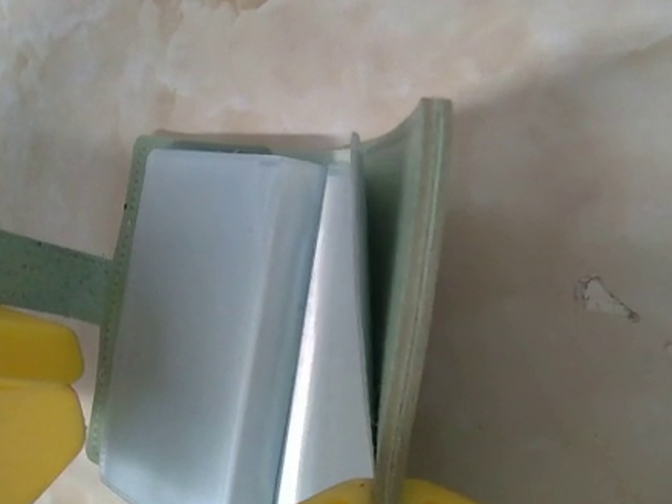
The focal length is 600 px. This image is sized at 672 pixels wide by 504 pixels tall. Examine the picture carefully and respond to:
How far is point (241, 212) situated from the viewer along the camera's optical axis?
14.5 cm

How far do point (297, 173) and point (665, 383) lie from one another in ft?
0.285

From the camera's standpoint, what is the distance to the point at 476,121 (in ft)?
0.414

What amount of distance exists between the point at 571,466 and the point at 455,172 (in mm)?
63

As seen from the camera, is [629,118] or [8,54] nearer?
[629,118]

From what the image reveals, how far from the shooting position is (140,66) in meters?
0.210

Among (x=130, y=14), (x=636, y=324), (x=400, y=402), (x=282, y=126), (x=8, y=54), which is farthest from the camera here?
(x=8, y=54)

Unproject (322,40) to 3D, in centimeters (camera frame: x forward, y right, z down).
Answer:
(15.8, -0.3, -5.4)

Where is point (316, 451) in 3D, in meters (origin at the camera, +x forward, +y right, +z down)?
(0.133, -0.004, 0.044)

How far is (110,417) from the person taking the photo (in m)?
0.176

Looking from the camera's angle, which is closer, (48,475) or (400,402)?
(400,402)

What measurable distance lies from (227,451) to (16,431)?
0.044m

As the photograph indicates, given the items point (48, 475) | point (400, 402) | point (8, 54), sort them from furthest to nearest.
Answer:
point (8, 54), point (48, 475), point (400, 402)

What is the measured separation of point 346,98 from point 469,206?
0.148 ft

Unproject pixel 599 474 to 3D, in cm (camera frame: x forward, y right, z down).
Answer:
(10.2, 4.7, 4.0)

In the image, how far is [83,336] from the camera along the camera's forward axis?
212 mm

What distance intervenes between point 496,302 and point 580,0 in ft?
0.199

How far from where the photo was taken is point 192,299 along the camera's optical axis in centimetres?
15.3

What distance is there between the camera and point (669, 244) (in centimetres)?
9.9

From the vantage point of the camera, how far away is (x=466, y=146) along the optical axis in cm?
12.7

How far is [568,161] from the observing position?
0.113 metres
